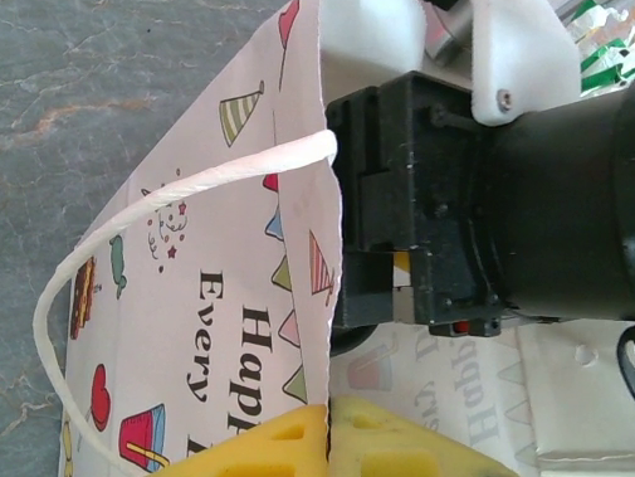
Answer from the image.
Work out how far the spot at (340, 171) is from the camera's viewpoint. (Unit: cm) 13.4 cm
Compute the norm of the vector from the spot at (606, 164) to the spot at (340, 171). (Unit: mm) 63 mm
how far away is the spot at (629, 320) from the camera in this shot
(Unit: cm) 11.0 cm
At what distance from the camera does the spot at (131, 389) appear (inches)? 7.7 in
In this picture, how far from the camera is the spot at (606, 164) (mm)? 102 mm
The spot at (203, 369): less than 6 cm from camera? No
